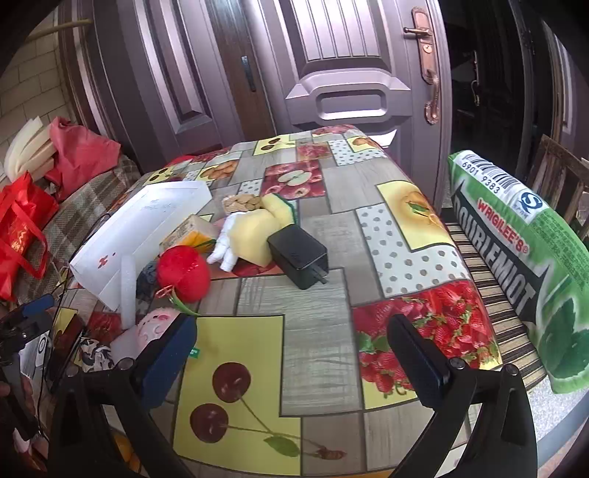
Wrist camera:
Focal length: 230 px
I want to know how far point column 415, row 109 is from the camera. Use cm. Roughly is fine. 72 cm
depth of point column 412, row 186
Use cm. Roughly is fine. 34 cm
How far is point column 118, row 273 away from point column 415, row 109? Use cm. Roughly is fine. 110 cm
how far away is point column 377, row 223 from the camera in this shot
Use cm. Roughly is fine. 29 cm
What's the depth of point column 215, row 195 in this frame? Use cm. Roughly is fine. 46 cm
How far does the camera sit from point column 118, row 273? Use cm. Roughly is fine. 27 cm
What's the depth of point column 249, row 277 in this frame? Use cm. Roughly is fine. 27 cm
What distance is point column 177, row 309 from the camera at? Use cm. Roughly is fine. 25 cm
